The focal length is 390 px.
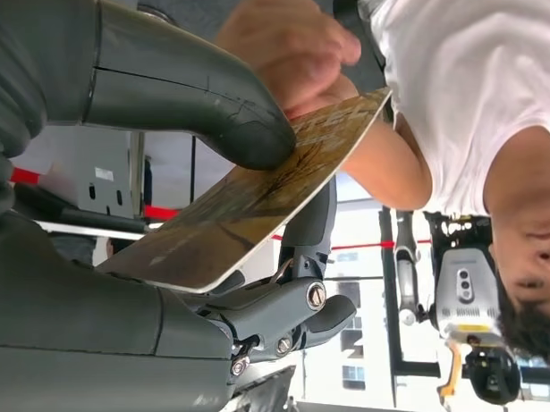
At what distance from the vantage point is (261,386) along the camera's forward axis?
9.163ft

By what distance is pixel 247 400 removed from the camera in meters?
2.636

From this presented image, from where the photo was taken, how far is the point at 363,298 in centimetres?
508.6

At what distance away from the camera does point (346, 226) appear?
5.408 meters

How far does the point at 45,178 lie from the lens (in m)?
1.062

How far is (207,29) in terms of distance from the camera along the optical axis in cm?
183.1
